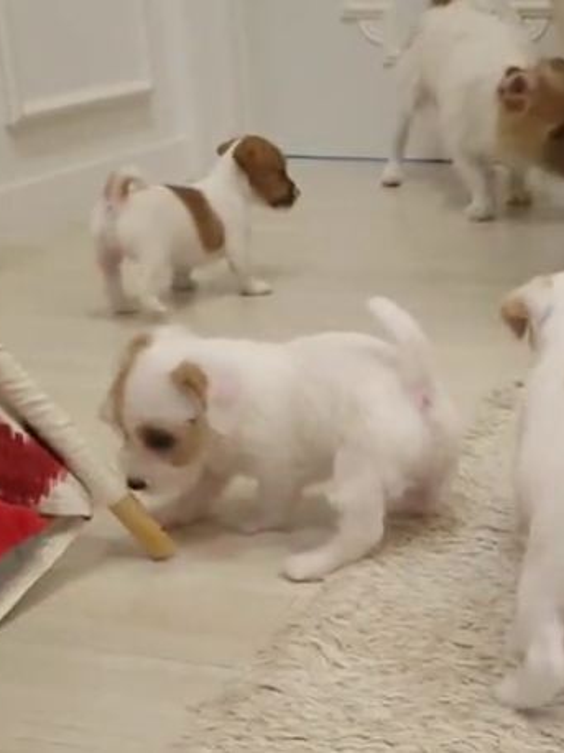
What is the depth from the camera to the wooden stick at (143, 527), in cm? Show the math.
Edge pixels: (119, 499), (169, 558)
Physical span parallel to the image plane ≈ 6.7 cm
Span in pixels = sqrt((169 - 119)^2 + (558 - 499)^2) = 77 px
Focal length ≈ 1440 px
Distance = focal length * physical span / span in pixels = 1440 * 6.7 / 77 = 125.3 cm
